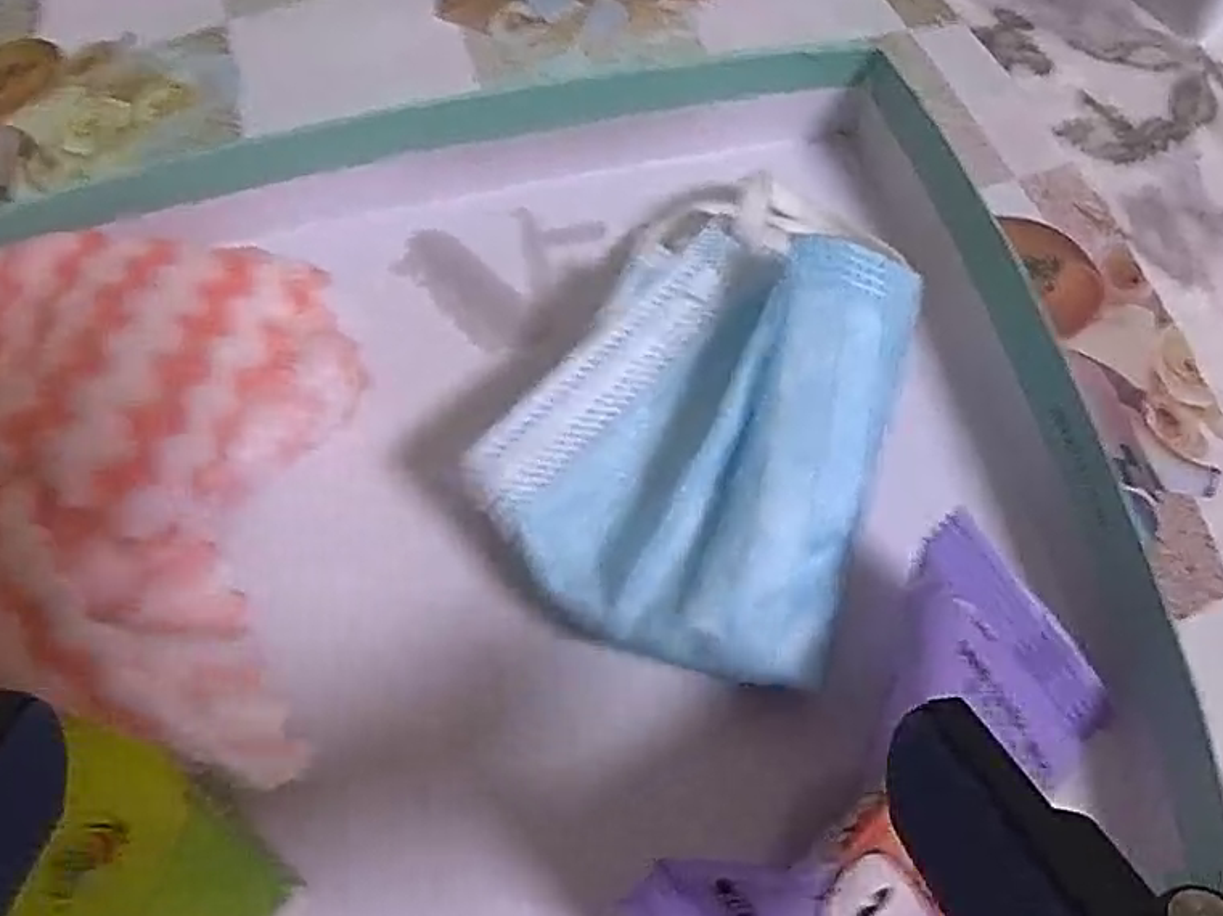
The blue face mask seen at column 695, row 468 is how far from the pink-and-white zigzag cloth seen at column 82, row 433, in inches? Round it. 4 in or so.
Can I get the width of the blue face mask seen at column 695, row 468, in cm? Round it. About 7 cm across.
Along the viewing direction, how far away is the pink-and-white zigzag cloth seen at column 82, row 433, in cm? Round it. 16 cm.
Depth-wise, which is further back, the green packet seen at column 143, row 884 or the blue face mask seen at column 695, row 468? That's the blue face mask.
